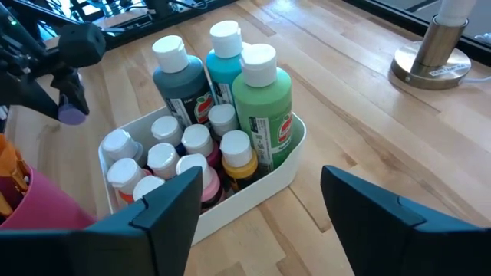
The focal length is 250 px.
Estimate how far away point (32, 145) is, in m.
0.41
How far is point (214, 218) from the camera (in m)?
0.25
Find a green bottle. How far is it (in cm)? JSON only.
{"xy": [261, 87], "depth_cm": 19.6}
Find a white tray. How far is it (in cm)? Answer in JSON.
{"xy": [232, 208], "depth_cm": 25.5}
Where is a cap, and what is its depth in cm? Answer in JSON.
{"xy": [167, 48], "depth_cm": 21.4}
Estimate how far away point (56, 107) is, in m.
0.36
